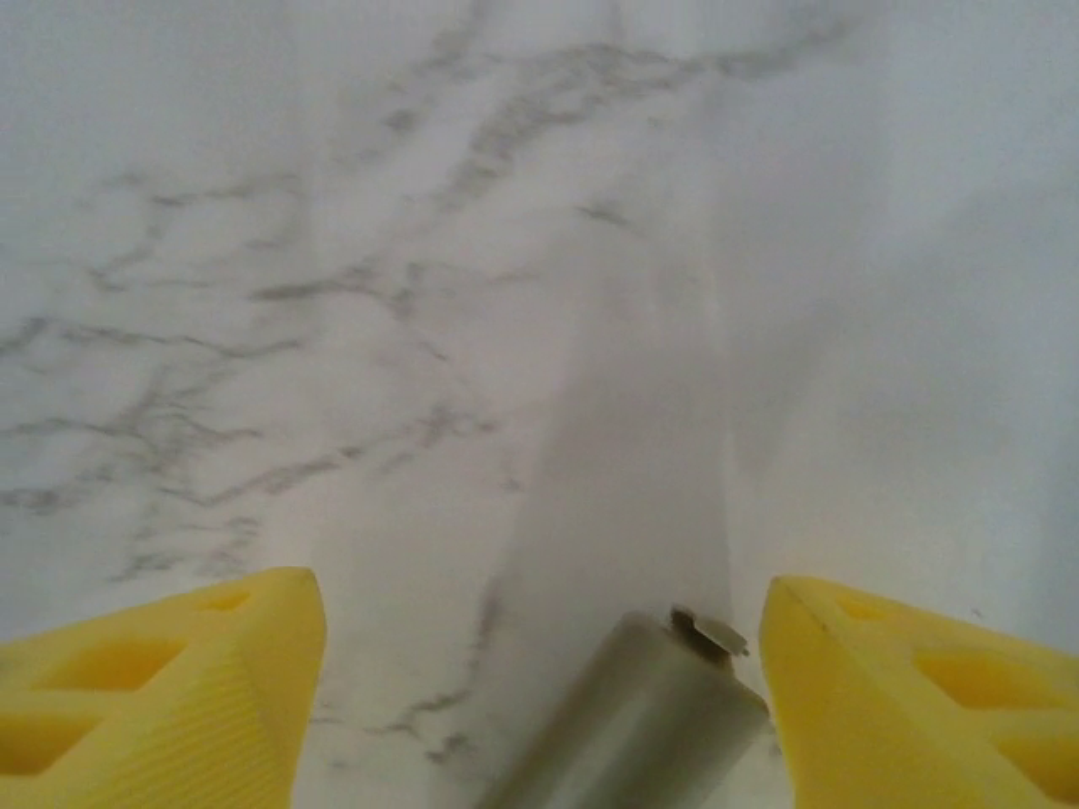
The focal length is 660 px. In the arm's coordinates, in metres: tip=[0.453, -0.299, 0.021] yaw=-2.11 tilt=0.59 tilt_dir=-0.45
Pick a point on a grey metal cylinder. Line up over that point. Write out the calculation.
Grey metal cylinder: at (633, 725)
Where the gripper would land: (546, 598)
Gap right in the picture ≈ 0.013 m
Gap up in the picture ≈ -0.014 m
Picture right, in the arm's axes = (cos(yaw), sin(yaw)) = (cos(-2.11), sin(-2.11)) = (-0.513, -0.858)
Picture up, in the arm's axes = (-sin(yaw), cos(yaw)) = (0.858, -0.513)
Move = gap right × picture right + gap up × picture up = 0.013 × (-0.513, -0.858) + (-0.014) × (0.858, -0.513) = (-0.019, -0.004) m
Target = tip + move = (0.453, -0.299) + (-0.019, -0.004) = (0.434, -0.303) m
Length of the move = √((-0.019)² + (-0.004)²) = 0.019 m
Lined up before the move (within 0.02 m)? 0.019 < 0.02, so yes
